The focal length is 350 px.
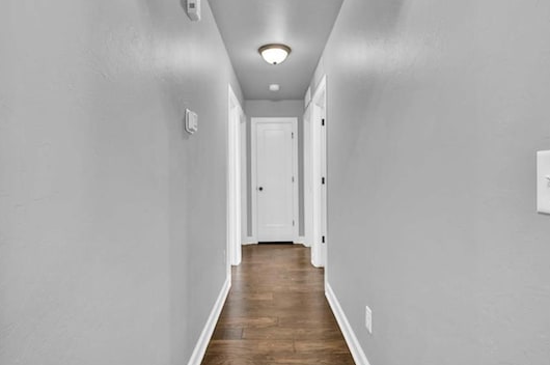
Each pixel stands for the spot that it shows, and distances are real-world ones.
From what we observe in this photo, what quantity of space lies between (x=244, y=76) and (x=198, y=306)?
3079 millimetres

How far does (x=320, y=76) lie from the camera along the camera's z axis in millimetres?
3760

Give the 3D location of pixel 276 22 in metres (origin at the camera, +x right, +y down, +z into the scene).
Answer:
(0.01, -1.34, 2.89)

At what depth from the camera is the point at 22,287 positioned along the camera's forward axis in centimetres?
71

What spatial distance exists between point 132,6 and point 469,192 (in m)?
1.22

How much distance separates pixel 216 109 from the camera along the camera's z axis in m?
2.91

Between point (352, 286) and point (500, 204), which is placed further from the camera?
point (352, 286)

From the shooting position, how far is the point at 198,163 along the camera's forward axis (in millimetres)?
2218

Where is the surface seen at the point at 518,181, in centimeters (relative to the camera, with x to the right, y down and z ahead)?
(52, 0, 76)

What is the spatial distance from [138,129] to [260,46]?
8.07 feet

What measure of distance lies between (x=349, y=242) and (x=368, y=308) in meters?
0.58

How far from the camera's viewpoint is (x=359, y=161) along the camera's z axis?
6.94 feet

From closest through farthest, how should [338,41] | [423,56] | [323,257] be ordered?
[423,56]
[338,41]
[323,257]

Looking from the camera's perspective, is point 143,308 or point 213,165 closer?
point 143,308

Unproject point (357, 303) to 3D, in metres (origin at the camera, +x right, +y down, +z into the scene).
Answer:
(0.51, 0.74, 2.20)

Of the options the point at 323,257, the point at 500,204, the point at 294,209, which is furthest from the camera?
the point at 294,209

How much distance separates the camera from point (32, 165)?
28.7 inches

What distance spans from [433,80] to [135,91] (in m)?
1.01

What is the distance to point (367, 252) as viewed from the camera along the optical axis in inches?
77.6

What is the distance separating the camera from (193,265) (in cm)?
209

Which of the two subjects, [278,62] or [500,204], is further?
[278,62]

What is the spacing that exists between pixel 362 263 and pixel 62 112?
173 centimetres

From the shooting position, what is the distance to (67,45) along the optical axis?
839mm
